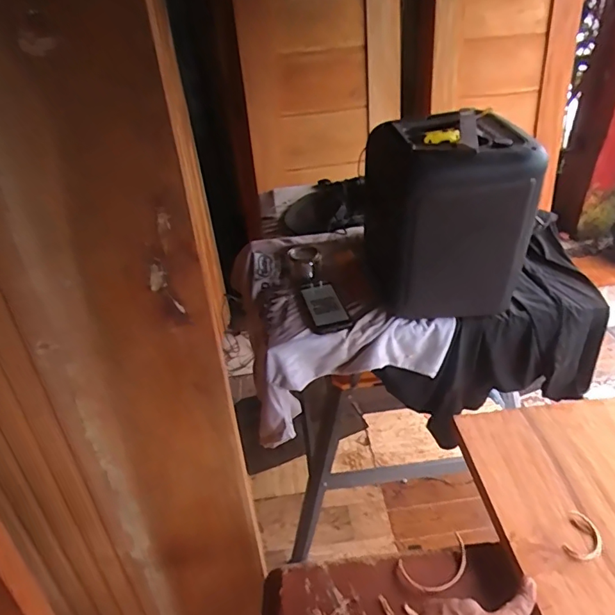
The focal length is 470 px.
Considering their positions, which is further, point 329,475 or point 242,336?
point 242,336

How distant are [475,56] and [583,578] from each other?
1813 mm

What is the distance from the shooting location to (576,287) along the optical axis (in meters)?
0.969

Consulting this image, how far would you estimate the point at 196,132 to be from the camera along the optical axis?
87.17 inches

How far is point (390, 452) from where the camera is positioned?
66.74 inches

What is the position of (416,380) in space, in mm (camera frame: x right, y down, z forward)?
(228, 154, 990)

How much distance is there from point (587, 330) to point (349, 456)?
0.986m

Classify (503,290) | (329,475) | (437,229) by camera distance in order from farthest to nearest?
1. (329,475)
2. (503,290)
3. (437,229)

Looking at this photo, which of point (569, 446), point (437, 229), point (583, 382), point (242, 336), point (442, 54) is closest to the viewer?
point (569, 446)

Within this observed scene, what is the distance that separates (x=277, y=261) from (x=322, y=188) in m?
0.404

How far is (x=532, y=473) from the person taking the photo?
0.624 meters

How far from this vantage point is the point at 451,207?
735 millimetres

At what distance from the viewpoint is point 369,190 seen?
100.9cm

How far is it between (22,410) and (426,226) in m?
0.619

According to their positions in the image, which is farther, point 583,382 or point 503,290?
point 583,382

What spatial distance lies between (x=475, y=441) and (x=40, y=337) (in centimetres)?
56.6

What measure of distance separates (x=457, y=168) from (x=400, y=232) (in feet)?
0.469

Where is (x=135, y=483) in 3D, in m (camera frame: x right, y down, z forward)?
(-0.229, 0.234, 0.627)

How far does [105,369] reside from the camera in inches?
21.00

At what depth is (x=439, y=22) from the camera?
1.712m

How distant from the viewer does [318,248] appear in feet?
3.505

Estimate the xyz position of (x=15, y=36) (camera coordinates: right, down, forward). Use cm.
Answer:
(-22.2, -20.6, 35.8)
